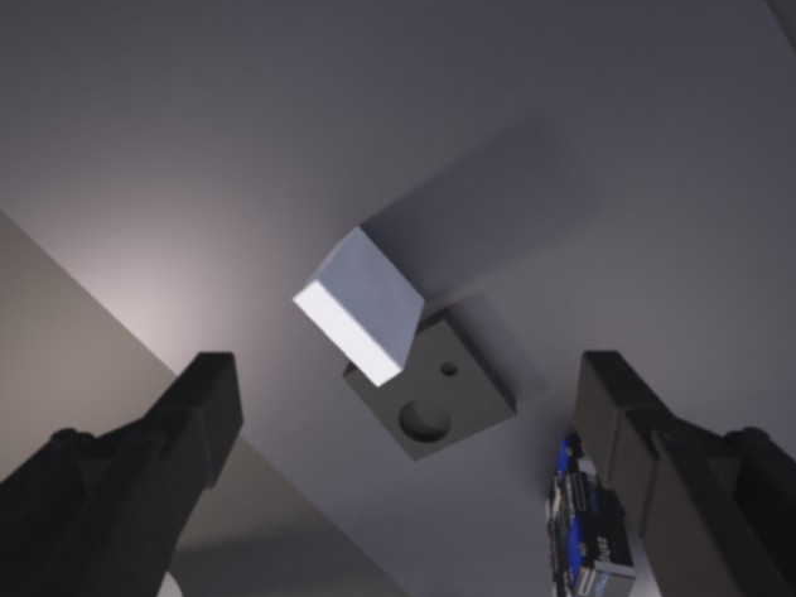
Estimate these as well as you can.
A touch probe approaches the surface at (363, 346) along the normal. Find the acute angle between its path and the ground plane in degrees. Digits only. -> 90
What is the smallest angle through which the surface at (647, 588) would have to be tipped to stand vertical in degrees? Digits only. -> 40
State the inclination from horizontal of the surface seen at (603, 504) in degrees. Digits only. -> 90
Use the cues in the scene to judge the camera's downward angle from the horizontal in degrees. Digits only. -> 63
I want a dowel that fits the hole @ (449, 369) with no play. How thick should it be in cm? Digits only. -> 1
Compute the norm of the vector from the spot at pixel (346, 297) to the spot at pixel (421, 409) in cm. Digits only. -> 11
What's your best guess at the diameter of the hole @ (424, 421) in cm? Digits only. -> 3
